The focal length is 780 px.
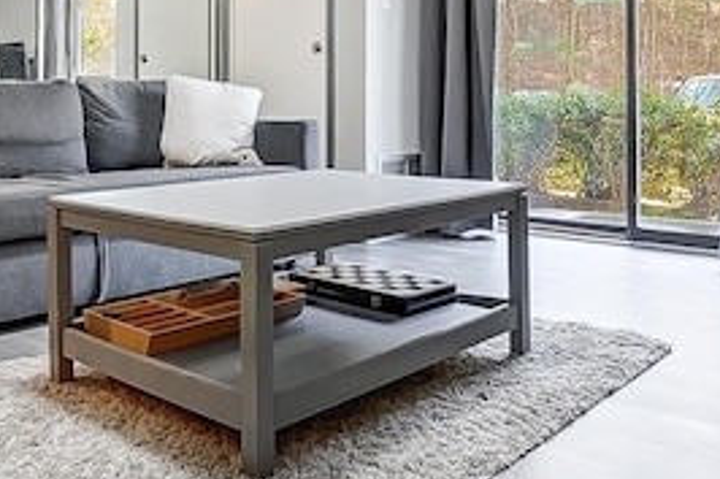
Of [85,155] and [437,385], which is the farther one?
[85,155]

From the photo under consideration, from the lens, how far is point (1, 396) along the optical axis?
6.22ft

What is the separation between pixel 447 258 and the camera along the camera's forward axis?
3777mm

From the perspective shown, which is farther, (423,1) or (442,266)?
(423,1)

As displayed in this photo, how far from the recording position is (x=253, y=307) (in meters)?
1.44

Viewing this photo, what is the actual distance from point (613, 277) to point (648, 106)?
120cm

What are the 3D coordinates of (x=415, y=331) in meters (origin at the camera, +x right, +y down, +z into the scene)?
(0.13, 0.21, 1.94)

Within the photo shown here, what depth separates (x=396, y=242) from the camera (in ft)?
14.1

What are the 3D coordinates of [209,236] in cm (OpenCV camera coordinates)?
(-30, -1, 154)

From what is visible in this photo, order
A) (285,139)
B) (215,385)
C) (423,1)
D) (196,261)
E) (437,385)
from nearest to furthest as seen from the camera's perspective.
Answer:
(215,385)
(437,385)
(196,261)
(285,139)
(423,1)

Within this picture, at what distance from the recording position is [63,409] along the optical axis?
71.6 inches

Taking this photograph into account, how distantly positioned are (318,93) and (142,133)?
1.12 metres

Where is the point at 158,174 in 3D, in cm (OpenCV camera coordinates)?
(-84, -28, 318)

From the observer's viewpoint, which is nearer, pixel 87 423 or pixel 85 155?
pixel 87 423

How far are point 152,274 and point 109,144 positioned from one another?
0.95m

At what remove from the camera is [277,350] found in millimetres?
1789

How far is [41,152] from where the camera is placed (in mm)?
3166

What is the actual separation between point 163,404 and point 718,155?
312cm

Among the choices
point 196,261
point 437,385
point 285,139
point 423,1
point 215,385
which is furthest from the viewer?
point 423,1

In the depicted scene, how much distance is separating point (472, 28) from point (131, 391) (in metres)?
3.09

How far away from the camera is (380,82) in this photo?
168 inches

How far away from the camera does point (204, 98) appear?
3.66 m

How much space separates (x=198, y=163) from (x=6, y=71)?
1389 millimetres
